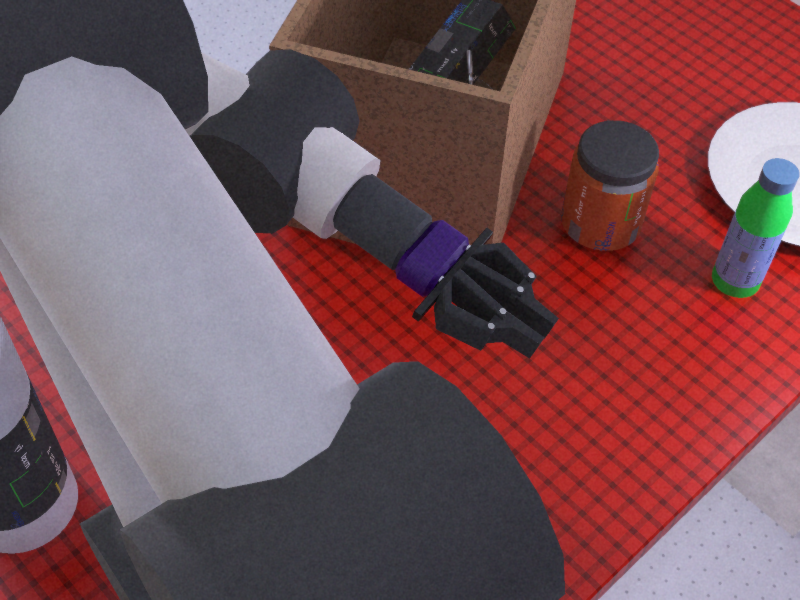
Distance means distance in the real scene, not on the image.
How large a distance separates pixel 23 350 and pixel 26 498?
20.2 cm

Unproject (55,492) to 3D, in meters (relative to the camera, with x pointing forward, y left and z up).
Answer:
(0.844, 0.260, -0.145)

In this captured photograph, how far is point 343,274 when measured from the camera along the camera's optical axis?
1.03 metres

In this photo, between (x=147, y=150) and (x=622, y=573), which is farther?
(x=622, y=573)

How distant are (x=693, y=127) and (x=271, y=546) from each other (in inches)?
35.96

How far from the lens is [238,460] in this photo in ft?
1.23

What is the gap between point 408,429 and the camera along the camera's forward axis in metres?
0.38

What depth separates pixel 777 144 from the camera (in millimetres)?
1140

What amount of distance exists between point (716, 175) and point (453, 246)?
44.4cm

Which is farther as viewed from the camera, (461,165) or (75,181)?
(461,165)

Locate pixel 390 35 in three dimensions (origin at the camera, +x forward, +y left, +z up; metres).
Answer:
(1.212, 0.010, 0.287)

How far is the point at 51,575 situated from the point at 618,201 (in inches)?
22.32

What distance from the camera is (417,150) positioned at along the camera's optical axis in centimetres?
93.2

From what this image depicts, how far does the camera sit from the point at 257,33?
2610 mm

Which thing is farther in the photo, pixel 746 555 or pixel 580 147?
pixel 746 555

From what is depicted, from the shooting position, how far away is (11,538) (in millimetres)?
846

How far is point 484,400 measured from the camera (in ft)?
3.14
